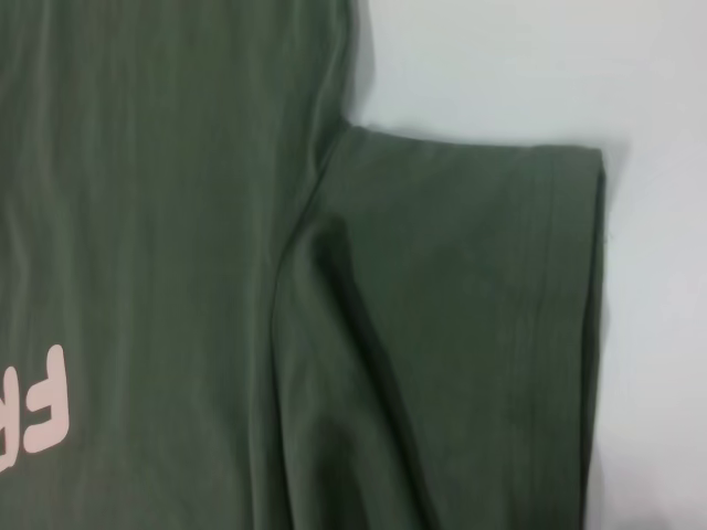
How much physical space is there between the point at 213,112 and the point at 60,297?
12.0 cm

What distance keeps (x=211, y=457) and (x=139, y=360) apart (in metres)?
0.059

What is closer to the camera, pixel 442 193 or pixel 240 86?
pixel 442 193

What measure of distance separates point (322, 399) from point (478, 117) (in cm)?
11.0

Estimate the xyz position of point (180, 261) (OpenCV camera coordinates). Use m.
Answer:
(-0.077, -0.003, 0.286)

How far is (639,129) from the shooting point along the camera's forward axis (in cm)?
20.0

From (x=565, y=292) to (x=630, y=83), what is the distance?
0.066m

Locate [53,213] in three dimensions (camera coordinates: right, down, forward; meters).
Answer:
(-0.155, -0.027, 0.340)

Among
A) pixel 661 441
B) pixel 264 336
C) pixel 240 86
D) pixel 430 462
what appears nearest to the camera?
pixel 661 441

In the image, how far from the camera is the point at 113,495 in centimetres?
28.3

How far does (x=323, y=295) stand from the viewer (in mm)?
236

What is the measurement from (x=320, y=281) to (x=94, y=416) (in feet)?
0.439

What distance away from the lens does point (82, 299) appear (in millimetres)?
317

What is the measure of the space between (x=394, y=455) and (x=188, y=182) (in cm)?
15.1

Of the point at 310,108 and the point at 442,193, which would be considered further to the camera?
the point at 310,108

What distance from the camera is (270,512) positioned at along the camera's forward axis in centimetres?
23.7

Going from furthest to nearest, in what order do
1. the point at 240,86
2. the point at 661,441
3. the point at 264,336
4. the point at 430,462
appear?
the point at 240,86 → the point at 264,336 → the point at 430,462 → the point at 661,441

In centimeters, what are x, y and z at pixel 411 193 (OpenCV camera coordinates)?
(1.8, -2.6, 23.2)

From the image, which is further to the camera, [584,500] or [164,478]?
[164,478]

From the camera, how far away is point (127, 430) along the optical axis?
285 millimetres

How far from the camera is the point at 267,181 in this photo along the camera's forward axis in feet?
0.860

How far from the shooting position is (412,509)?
21.1 cm

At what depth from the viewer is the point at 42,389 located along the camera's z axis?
12.64 inches
